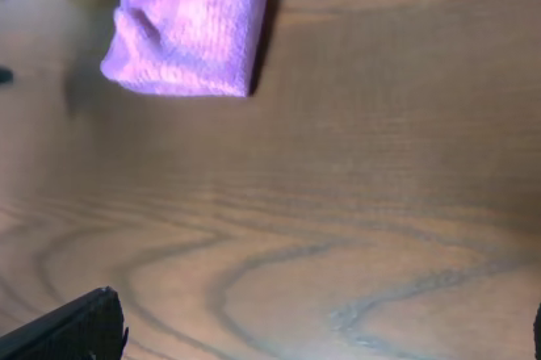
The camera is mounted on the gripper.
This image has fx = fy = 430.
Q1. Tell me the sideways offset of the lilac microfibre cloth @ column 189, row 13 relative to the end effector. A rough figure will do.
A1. Around 12 centimeters left.

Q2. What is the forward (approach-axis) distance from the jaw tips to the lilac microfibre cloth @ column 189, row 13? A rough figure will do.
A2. 31 centimeters ahead.

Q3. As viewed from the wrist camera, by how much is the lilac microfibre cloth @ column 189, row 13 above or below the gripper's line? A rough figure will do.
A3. 4 centimeters up.

